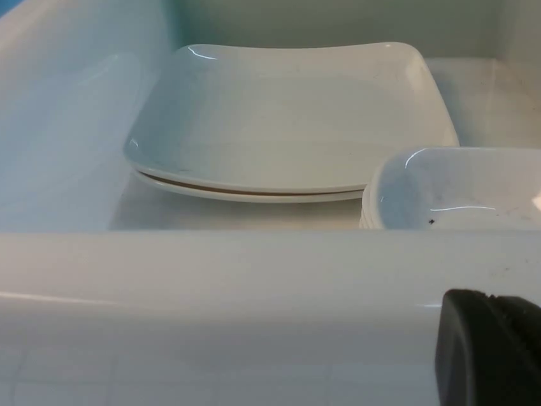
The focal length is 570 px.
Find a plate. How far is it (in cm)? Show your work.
Location: (264, 120)
Edge pixels: (136, 121), (449, 116)
Size in pixels = √((449 - 136)² + (121 - 116)²) = 313 px
Real size ≈ 24.1 cm
Distance from the camera = focal length × real size / size in pixels = 570 × 24.1 / 313 = 43.9 cm
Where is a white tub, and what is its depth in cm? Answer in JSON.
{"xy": [65, 314], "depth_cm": 12.3}
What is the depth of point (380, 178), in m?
0.30
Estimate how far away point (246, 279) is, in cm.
12.4
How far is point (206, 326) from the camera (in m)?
0.12
